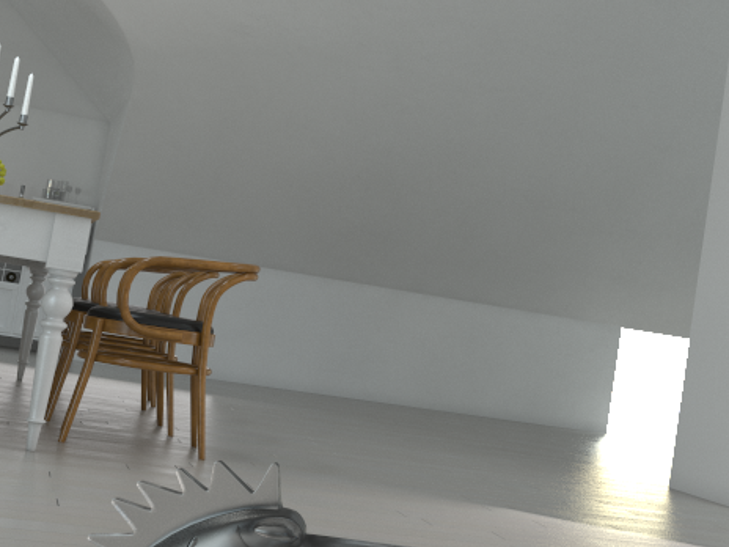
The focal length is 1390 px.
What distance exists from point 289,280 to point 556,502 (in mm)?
5760

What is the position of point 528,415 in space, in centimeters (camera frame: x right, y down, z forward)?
(136, 118, 1149)

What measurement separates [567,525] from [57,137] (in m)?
7.51

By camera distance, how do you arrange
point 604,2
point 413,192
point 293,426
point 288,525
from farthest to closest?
point 413,192
point 604,2
point 293,426
point 288,525

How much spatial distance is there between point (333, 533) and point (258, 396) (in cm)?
572

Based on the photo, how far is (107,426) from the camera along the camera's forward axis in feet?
19.2

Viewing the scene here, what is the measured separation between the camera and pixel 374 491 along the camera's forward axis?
493 centimetres

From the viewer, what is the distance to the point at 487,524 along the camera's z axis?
4466 millimetres

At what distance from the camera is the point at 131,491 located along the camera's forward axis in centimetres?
405

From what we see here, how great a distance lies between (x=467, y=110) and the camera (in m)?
9.59

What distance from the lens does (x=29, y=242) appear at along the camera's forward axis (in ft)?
15.1

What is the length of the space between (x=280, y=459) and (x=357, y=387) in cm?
560

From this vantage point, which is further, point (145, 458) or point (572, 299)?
point (572, 299)

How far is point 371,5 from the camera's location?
8.82 metres

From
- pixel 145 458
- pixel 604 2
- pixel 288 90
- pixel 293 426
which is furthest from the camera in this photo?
pixel 288 90

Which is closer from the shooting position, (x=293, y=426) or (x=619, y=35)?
(x=293, y=426)

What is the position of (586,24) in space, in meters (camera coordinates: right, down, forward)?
(1.45, -1.63, 8.96)

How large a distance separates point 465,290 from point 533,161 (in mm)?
1600

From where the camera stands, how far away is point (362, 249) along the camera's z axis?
10.8 meters

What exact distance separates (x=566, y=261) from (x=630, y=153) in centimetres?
131

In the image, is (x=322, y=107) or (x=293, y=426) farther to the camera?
(x=322, y=107)

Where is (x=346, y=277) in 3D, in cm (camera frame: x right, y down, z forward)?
(-14, 3, 1108)

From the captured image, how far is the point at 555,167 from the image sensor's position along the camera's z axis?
396 inches
